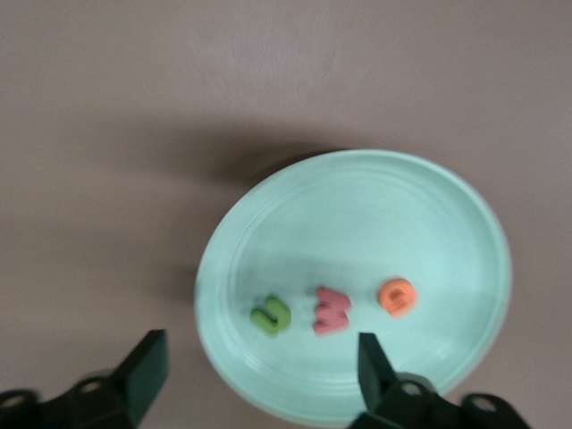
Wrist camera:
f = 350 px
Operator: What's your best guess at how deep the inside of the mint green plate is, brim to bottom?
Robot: 22 mm.
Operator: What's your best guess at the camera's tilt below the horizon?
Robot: 73 deg.
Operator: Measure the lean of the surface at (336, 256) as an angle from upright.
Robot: 89 deg.
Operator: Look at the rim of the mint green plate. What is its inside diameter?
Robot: 191 mm.
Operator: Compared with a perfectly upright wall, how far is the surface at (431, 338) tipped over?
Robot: 67 deg.
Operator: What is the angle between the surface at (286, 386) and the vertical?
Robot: 59 deg.
